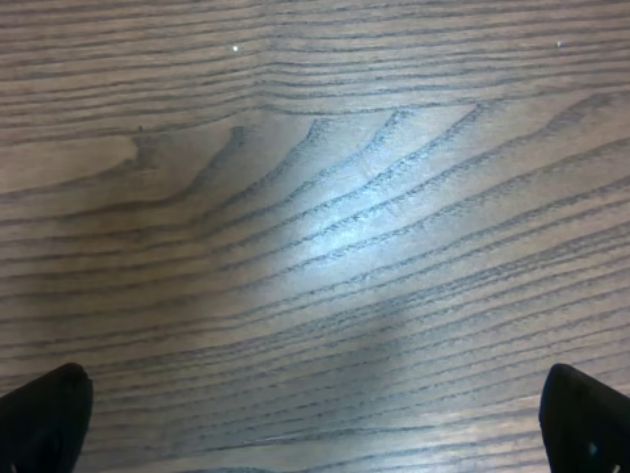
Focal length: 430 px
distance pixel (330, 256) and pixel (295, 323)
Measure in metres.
0.029 metres

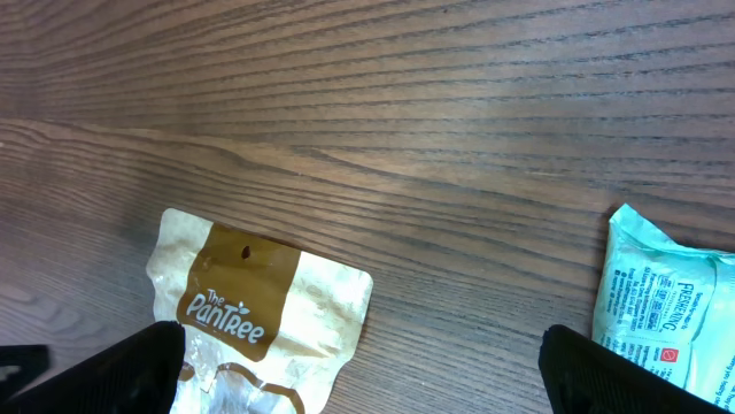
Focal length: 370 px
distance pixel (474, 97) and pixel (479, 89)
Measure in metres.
0.004 metres

